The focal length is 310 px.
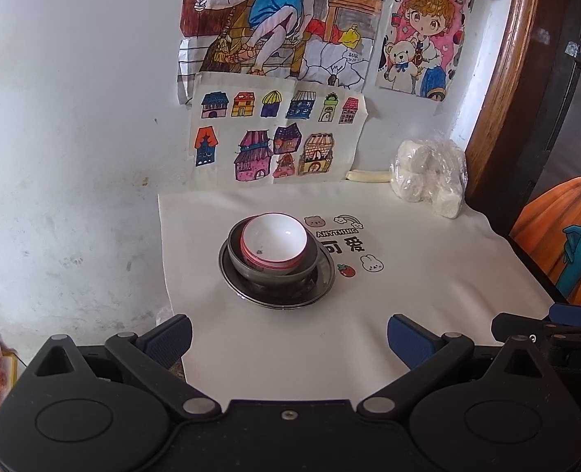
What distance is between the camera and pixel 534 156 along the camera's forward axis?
67.6cm

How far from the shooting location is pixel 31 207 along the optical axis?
0.432 metres

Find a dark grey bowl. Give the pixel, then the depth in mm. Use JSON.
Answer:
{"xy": [307, 268], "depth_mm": 388}

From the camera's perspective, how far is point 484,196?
754mm

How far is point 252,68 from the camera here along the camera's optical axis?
0.469 metres

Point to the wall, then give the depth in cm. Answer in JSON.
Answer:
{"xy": [390, 119], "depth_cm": 65.3}

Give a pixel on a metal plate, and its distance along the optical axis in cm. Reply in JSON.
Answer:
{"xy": [327, 279], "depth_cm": 41.7}

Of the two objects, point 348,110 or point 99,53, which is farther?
point 348,110

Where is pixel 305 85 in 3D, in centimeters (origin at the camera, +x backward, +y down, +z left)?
(-52.6, -28.2, -2.8)

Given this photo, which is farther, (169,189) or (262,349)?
(169,189)

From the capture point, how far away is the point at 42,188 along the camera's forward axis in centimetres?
42.5

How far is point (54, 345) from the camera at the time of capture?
0.232ft

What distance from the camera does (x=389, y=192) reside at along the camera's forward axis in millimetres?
705

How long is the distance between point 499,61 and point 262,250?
75.0cm

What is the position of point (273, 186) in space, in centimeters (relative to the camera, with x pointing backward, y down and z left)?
(-63.1, -10.2, 3.6)

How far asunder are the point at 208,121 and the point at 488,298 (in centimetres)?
60.3

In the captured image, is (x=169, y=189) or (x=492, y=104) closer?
(x=169, y=189)

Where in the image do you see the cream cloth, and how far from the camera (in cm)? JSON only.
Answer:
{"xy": [409, 289], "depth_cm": 46.6}

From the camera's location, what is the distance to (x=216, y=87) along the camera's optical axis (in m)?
0.466

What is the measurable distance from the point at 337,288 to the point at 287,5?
0.471 m

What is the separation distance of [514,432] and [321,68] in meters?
0.592
